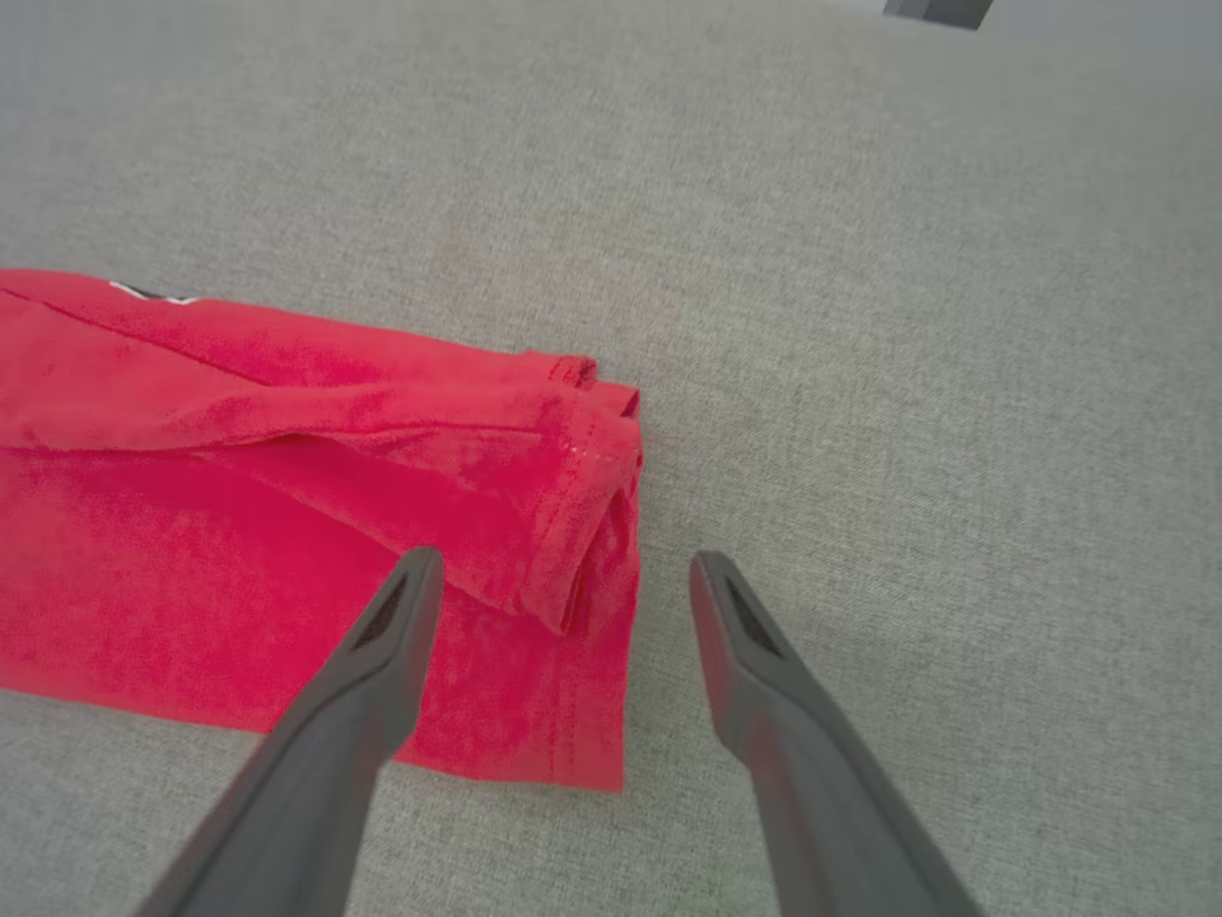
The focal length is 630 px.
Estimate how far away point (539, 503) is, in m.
0.141
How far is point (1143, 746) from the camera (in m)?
0.160
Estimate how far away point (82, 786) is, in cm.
17.0
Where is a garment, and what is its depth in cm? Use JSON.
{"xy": [97, 482], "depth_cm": 17.6}
